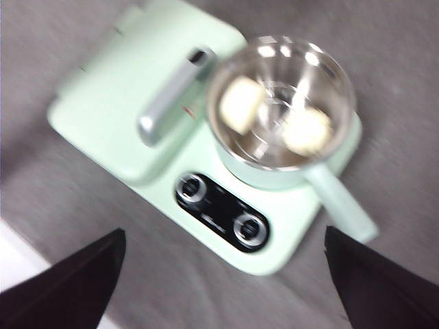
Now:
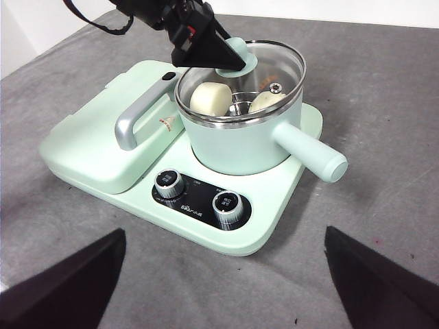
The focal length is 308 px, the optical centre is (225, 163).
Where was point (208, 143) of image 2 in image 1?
[239, 167]
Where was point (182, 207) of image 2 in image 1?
[204, 217]
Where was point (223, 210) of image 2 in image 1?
[244, 236]
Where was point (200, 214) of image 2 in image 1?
[222, 230]
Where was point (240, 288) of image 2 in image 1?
[249, 291]
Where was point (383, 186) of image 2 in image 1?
[400, 210]
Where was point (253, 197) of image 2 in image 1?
[274, 219]
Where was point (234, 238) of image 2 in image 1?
[252, 263]
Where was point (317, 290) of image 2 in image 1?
[315, 304]
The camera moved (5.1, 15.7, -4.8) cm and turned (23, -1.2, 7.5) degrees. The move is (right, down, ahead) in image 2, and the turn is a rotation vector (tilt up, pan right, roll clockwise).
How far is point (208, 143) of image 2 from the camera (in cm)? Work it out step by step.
In image 1: (239, 167)
Lens distortion: small
Without the rotation = (239, 167) rotated by (-23, 1.2, -7.5) degrees = (256, 296)
Disparity in y = 296 - 143 = 153 px
Pixels from centre = 296 - 163 = 133 px
Depth = (focal length · move down - pixels from centre · move ahead) / disparity = (308 · 15.7 - 133 · (-4.8)) / 153 = (4835.6 - (-638.4)) / 153 = 5474 / 153 = 35.8 cm
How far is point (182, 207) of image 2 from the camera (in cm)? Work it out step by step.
In image 1: (204, 217)
Lens distortion: small
Without the rotation = (204, 217) rotated by (-23, 1.2, -7.5) degrees = (225, 365)
Disparity in y = 365 - 207 = 158 px
Pixels from centre = 365 - 163 = 202 px
Depth = (focal length · move down - pixels from centre · move ahead) / disparity = (308 · 15.7 - 202 · (-4.8)) / 158 = (4835.6 - (-969.6)) / 158 = 5805.2 / 158 = 36.7 cm
